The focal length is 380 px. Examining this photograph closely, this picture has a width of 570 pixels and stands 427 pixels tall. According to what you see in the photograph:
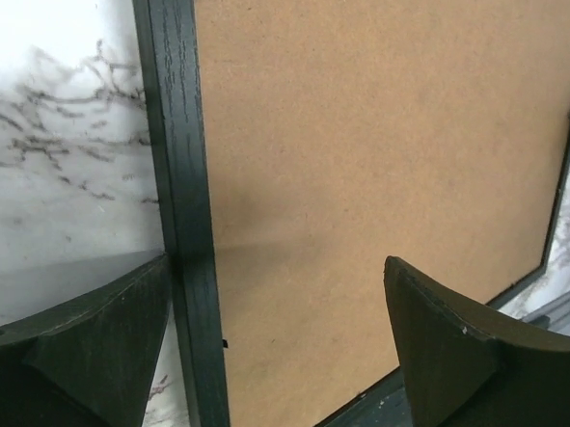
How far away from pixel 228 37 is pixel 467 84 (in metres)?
0.176

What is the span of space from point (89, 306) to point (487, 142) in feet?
0.942

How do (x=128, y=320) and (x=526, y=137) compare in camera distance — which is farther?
(x=526, y=137)

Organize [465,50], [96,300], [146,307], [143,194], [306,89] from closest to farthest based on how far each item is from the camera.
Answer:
[96,300] → [146,307] → [143,194] → [306,89] → [465,50]

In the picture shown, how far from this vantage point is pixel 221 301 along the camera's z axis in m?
0.175

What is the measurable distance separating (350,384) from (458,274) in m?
0.133

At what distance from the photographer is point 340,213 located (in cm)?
20.8

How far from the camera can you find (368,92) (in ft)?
0.639

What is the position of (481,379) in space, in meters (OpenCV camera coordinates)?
(0.037, 0.032, 0.070)

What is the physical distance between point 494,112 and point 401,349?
228mm

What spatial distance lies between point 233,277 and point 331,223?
0.202 ft

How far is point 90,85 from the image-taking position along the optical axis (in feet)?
0.413

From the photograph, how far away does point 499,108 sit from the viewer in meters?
0.280

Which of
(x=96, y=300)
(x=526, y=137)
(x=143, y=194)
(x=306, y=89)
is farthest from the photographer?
(x=526, y=137)

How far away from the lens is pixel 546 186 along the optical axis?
38.3 cm

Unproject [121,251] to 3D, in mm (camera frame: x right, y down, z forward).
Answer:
(-63, 14, 146)

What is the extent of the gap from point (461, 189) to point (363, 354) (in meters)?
0.141

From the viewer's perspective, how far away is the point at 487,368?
0.223ft

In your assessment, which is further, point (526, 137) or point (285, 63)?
point (526, 137)

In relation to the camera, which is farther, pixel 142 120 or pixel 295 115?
pixel 295 115

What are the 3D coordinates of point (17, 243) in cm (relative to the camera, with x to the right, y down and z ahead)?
(-8.7, 1.0, 12.5)

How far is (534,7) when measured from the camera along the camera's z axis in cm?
27.3

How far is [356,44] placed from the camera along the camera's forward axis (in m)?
0.181
